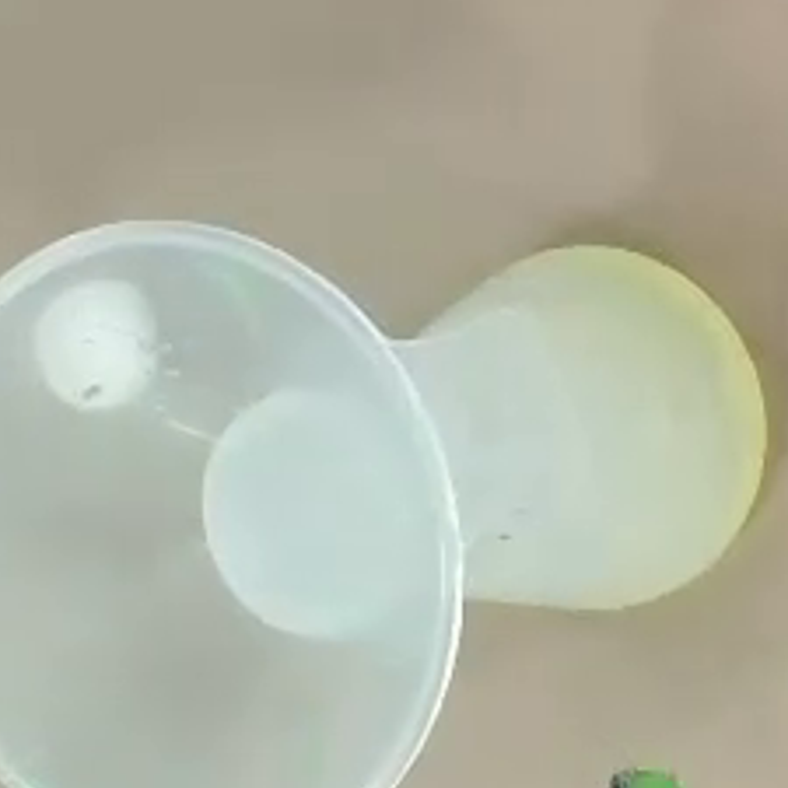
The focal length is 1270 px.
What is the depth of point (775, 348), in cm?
33.4
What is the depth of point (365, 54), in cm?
39.4
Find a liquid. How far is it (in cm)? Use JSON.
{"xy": [653, 474], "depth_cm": 29.8}
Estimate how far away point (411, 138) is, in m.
0.390
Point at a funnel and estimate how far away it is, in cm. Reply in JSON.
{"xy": [187, 548], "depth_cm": 23.8}
